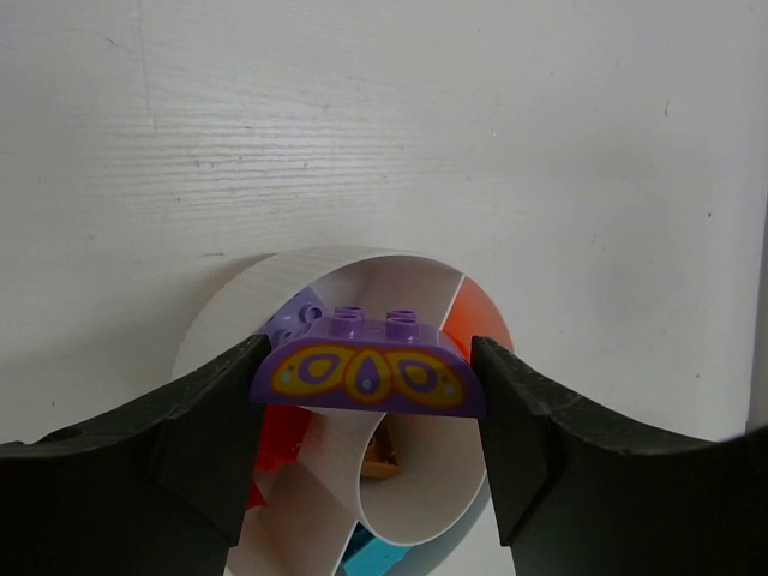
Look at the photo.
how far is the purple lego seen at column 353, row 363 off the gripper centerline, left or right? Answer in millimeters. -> left by 3 mm
